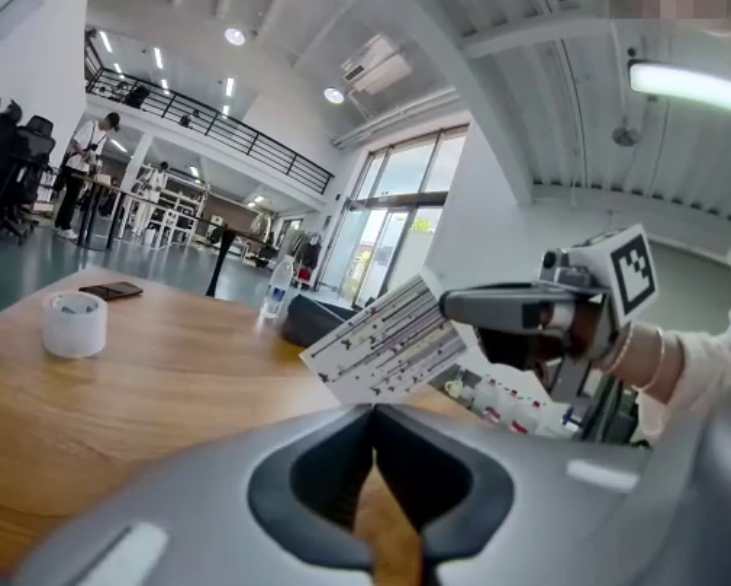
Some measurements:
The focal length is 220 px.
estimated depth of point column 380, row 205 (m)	4.64
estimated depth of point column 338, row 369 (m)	0.19
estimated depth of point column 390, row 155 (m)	4.89
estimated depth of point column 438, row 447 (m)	0.06
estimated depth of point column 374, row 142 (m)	4.97
